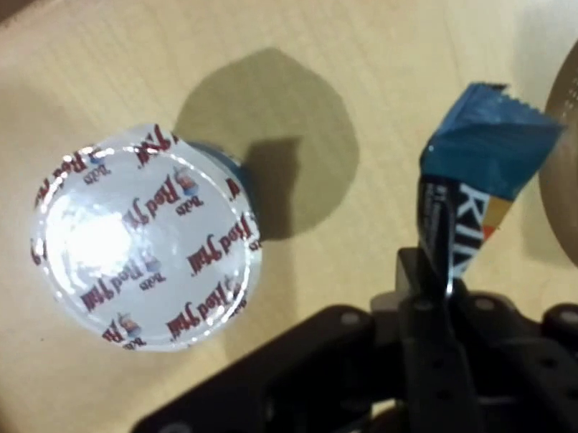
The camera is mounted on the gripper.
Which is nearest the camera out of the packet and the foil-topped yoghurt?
The packet
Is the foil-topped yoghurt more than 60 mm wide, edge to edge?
Yes
